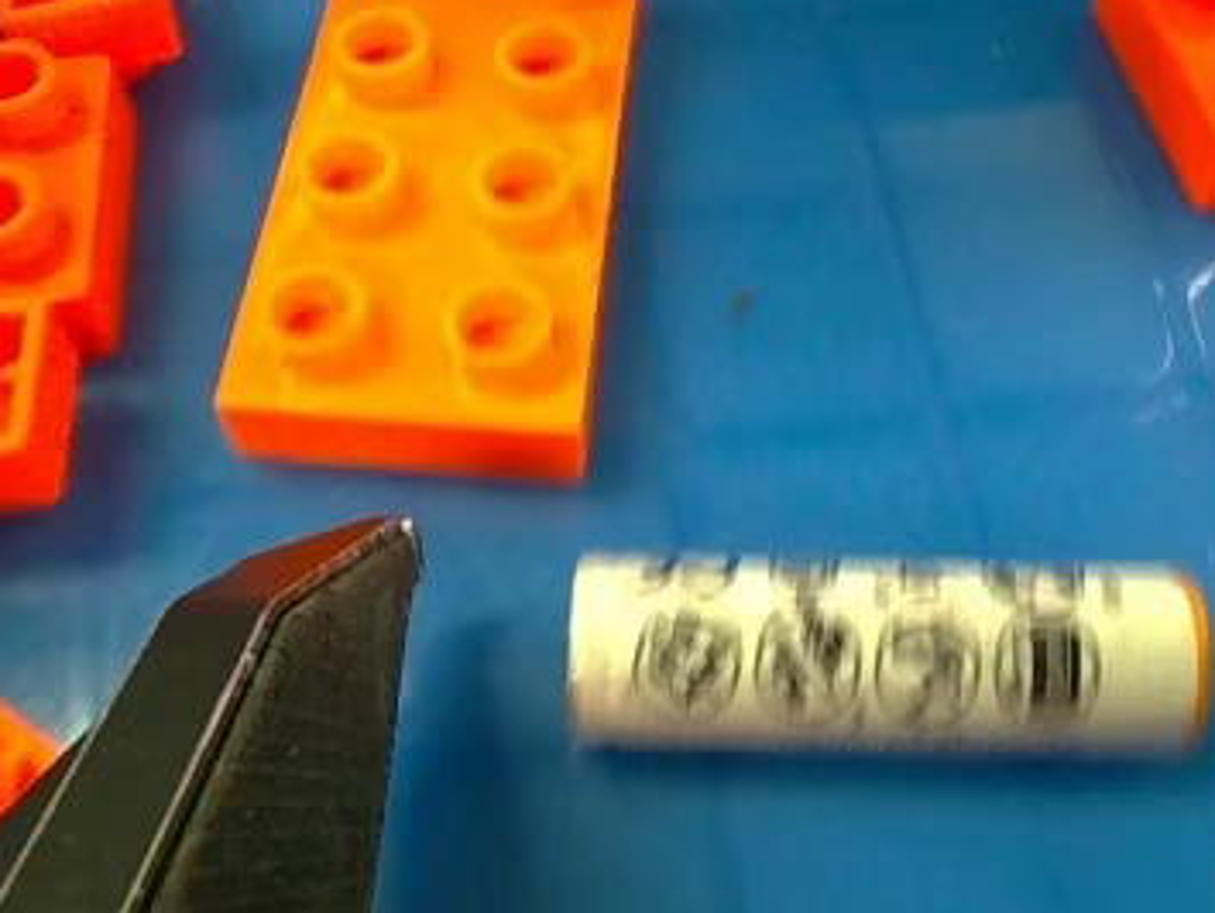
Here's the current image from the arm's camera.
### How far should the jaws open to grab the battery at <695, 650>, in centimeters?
Just about 1.5 cm.

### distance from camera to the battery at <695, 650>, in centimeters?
10.4 cm.

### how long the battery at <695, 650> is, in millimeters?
About 49 mm, I think.

